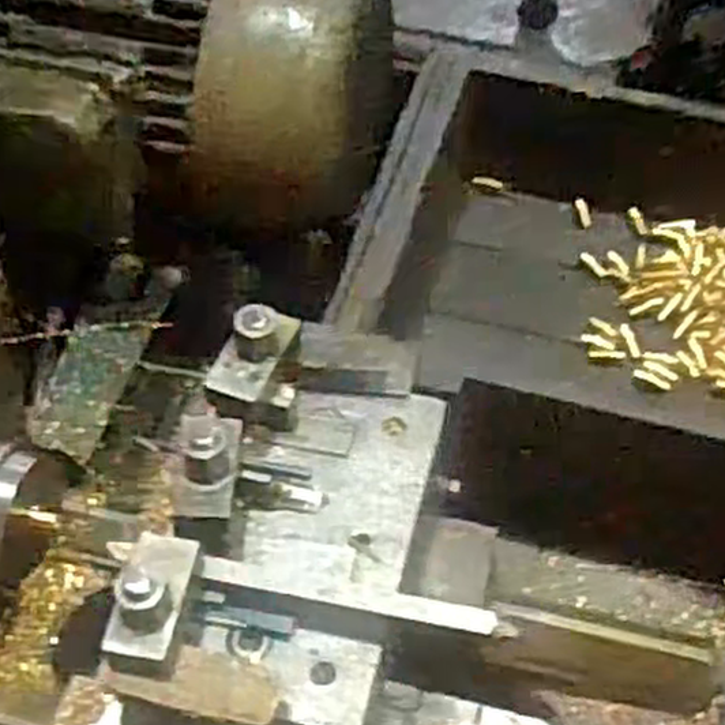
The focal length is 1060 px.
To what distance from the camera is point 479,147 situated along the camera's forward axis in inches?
34.19

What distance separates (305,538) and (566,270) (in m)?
0.42

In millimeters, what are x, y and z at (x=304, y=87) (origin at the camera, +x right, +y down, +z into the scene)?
(-34, -158, 633)

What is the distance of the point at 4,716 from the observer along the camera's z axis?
496 mm

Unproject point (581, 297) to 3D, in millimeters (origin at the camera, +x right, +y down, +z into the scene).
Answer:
(165, -47, 809)

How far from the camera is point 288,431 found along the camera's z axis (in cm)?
51.7

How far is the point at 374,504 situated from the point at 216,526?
0.275 ft

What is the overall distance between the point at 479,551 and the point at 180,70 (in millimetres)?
337

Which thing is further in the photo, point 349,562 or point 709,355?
point 709,355

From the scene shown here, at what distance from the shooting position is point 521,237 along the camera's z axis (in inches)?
33.34

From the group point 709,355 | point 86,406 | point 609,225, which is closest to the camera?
point 86,406

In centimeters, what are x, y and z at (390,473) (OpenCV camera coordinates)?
(1.3, 5.3, 50.1)

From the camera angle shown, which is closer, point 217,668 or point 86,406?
point 217,668

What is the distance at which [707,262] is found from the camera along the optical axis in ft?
2.68

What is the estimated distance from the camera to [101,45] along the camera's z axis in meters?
0.65

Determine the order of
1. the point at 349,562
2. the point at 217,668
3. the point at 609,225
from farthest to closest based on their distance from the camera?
the point at 609,225 > the point at 349,562 > the point at 217,668

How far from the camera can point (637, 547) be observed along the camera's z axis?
0.71m

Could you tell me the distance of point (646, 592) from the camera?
69.2cm

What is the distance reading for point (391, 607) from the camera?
0.43 metres

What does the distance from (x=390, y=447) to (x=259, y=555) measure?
0.09 meters

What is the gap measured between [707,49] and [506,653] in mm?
554

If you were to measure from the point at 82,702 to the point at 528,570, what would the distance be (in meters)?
0.33

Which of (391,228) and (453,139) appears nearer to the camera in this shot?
(391,228)
